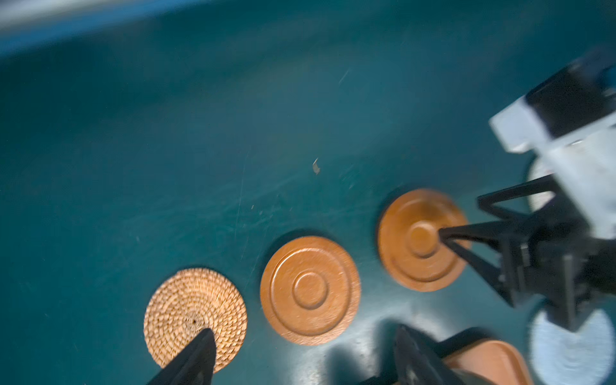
**How far is the wooden coaster at <197, 301> from the end effector fingertips? I need it in centimeters. A rough figure will do. Return JSON.**
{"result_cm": 19}

